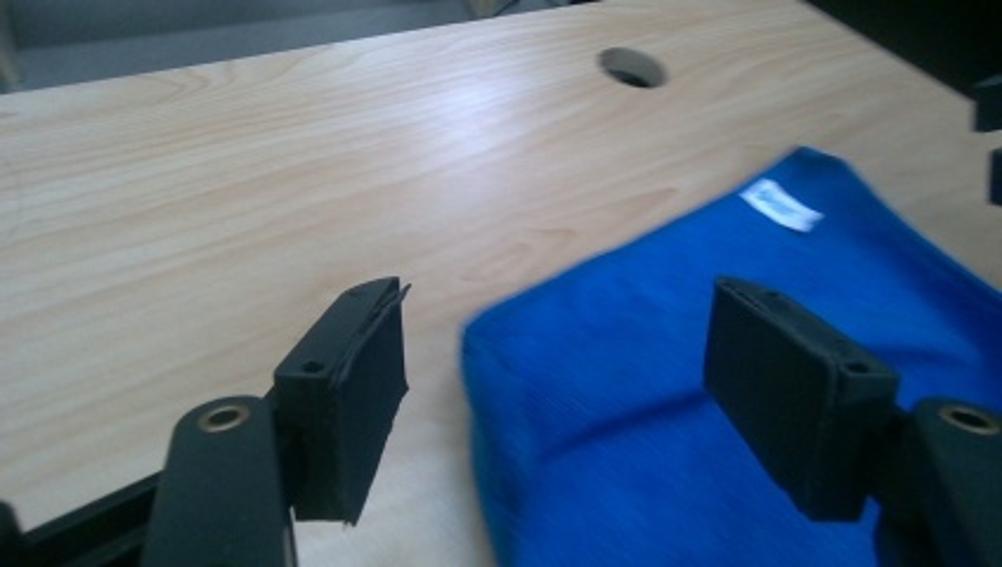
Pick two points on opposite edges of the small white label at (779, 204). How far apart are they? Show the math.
Actual size ≈ 3.8 cm
Edges: (752, 186), (812, 227)
Size in pixels = √((812 − 752)² + (227 − 186)²) = 73 px
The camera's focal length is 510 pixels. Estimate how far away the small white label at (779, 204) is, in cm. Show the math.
Distance from the camera = focal length × actual size / size in pixels = 510 × 3.8 / 73 = 26.5 cm
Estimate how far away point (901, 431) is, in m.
0.065
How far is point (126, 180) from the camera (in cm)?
22.0
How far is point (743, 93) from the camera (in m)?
0.350
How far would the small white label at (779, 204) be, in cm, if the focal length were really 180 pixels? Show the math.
Distance from the camera = focal length × actual size / size in pixels = 180 × 3.8 / 73 = 9.4 cm
